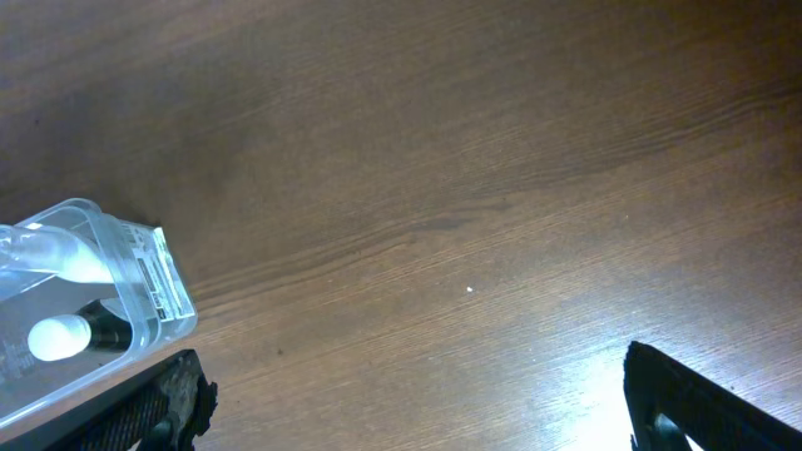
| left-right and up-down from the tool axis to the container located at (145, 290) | Left 20.6 cm, down 11.4 cm |
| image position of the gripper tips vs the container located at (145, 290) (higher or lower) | Lower |
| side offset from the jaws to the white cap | Left 23.7 cm |
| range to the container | 32.9 cm |
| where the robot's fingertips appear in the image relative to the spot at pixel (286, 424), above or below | Above |
